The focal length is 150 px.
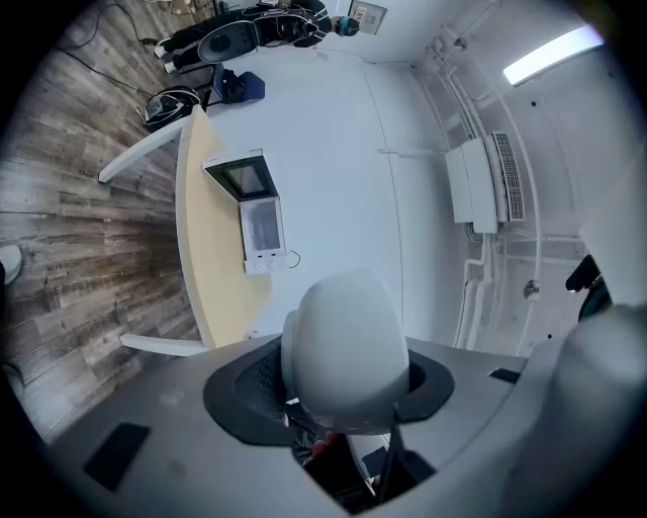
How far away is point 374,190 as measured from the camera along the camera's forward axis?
140.4 centimetres

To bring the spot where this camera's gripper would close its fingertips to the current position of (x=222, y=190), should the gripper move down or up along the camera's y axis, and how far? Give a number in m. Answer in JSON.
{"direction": "up", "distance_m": 0.350}

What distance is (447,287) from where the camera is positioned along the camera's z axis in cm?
168.3

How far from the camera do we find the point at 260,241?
0.799 m

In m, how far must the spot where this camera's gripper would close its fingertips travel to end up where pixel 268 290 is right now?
1.169

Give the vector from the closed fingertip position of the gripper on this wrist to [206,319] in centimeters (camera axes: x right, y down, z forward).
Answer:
(-37.8, 14.3, 27.9)

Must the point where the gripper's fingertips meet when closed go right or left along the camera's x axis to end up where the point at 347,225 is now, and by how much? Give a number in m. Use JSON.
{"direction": "right", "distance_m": 0.200}

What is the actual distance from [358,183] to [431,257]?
1.196m

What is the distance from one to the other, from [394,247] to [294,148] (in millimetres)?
1390

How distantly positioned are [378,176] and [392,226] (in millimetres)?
527

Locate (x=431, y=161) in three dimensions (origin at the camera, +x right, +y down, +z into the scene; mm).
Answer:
(1326, -1193, 1497)

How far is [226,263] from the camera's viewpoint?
0.586 meters

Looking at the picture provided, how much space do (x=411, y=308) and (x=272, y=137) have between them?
2.359 m

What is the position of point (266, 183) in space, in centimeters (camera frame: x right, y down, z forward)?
(-26.7, -33.3, 63.1)

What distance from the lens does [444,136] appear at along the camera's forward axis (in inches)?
53.80

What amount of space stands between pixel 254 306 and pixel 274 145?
4.553 ft

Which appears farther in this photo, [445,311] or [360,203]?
[445,311]

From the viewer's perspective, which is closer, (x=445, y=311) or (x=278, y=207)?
(x=278, y=207)

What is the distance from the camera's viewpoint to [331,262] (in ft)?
4.644

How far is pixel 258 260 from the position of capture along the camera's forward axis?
75.9cm

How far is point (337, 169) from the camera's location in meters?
1.321

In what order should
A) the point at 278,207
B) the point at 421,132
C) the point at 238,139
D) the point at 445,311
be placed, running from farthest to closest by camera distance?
the point at 445,311 → the point at 421,132 → the point at 238,139 → the point at 278,207

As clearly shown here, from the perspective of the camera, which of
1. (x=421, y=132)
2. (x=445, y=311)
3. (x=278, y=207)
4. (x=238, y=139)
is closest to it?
(x=278, y=207)

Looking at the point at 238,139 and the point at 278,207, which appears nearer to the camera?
the point at 278,207

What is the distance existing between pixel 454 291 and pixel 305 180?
2.329m

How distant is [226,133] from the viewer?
1.101 metres

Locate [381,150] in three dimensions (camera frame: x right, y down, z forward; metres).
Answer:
(0.595, -1.122, 1.363)
